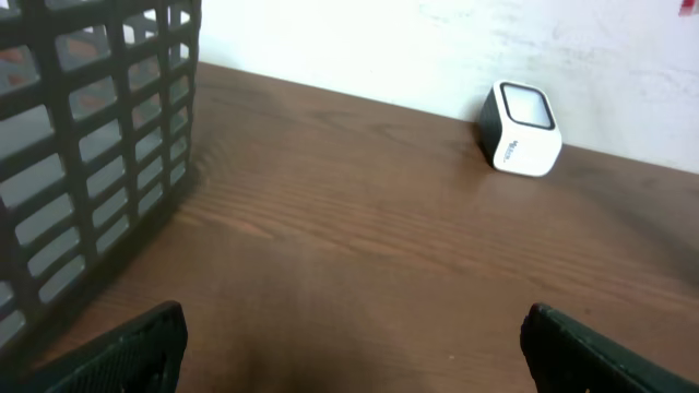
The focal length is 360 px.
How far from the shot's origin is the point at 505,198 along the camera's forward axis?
438mm

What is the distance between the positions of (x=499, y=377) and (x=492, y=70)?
18.01 inches

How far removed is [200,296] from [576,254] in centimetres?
37.2

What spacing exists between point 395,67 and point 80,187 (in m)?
0.481

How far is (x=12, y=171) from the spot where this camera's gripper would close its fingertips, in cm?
13.8

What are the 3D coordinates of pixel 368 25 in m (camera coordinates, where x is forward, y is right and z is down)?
(0.524, 0.024, -0.255)

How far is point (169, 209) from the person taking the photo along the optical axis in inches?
12.21

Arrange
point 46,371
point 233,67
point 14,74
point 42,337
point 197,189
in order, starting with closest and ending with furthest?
point 46,371
point 14,74
point 42,337
point 197,189
point 233,67

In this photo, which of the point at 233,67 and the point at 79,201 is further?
the point at 233,67

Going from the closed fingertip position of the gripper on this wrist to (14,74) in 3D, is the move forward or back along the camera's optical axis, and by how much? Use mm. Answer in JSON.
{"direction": "forward", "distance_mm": 33}

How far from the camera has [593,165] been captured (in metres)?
0.571

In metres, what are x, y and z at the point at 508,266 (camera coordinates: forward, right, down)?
(0.341, 0.151, 0.067)

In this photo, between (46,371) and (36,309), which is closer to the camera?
(46,371)

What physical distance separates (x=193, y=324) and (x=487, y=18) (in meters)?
0.531

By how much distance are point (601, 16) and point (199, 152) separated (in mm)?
568

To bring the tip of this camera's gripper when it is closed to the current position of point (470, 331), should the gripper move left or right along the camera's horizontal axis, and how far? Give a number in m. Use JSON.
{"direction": "right", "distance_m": 0.093}

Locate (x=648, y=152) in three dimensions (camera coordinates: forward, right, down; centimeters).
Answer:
(61.7, 52.1, -7.9)

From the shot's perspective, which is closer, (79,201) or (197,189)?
(79,201)

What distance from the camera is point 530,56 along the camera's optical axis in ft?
1.751

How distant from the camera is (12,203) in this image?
13.9 centimetres

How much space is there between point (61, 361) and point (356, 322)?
0.703 ft

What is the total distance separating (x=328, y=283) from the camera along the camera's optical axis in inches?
11.19

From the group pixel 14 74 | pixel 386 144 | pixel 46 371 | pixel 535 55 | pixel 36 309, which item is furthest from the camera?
pixel 535 55

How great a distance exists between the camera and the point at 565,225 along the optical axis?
418 millimetres

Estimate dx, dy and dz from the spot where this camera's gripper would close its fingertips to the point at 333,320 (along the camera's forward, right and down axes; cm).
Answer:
(16.4, -1.3, 5.6)

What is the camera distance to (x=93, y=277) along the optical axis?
0.741 ft

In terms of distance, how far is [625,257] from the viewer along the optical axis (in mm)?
394
